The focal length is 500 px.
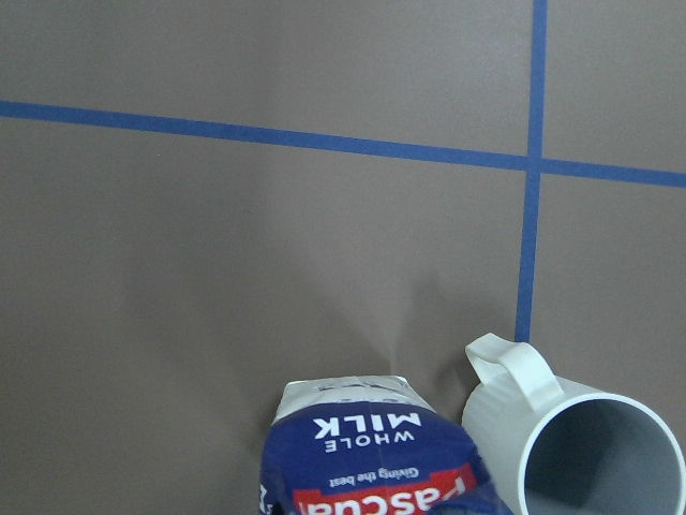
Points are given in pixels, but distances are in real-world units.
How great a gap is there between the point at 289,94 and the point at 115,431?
0.240 m

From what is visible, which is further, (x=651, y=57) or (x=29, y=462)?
(x=651, y=57)

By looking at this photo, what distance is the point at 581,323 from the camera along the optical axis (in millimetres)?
334

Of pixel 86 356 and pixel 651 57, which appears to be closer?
pixel 86 356

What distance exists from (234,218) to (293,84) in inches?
3.78

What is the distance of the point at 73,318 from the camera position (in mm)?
310

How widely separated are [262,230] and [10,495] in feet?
0.731

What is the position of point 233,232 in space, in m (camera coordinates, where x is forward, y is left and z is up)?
(0.319, 0.071, 0.018)

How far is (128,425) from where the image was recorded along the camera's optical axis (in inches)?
12.17

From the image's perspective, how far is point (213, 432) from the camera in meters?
0.312

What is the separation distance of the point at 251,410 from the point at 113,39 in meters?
0.253

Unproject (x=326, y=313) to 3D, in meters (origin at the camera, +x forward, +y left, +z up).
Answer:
(0.321, 0.011, -0.034)

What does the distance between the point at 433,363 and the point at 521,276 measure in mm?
83

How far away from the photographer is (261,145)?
0.323m

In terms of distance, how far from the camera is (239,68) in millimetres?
325

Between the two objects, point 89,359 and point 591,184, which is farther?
point 591,184

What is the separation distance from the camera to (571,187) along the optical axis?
13.29 inches

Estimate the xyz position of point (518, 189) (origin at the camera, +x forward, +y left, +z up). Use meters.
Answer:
(0.335, -0.117, 0.048)

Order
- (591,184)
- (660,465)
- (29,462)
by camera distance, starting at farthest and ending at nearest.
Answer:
(591,184) → (29,462) → (660,465)

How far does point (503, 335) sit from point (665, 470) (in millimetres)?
114

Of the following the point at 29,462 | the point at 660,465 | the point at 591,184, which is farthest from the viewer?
the point at 591,184

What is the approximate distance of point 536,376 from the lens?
0.244 metres

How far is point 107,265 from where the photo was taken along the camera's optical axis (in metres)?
0.313
